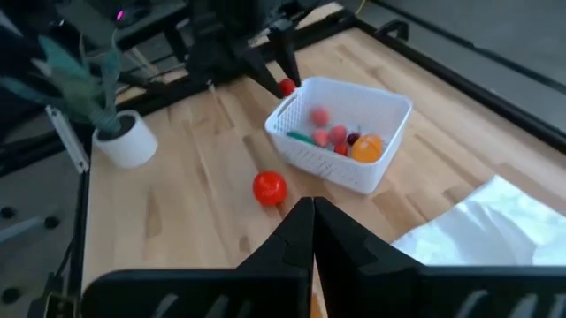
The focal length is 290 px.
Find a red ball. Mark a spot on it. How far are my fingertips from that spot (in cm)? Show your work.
Where the fingertips would meet: pixel (316, 208), depth ≈ 10.9 cm
Red ball: pixel (270, 185), depth ≈ 43.7 cm
Ahead = object depth − fingertip depth = 43.7 − 10.9 = 32.8 cm
Right of the fingertips ≈ -3.9 cm
Down from the fingertips ≈ 2.2 cm
Straight-line distance = √(ahead² + right² + down²) = √(32.8² + (-3.9)² + 2.2²) = 33.1 cm
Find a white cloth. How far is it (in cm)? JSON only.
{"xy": [500, 229], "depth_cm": 33.3}
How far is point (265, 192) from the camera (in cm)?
43.6
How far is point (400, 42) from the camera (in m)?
0.670
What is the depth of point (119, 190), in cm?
54.9
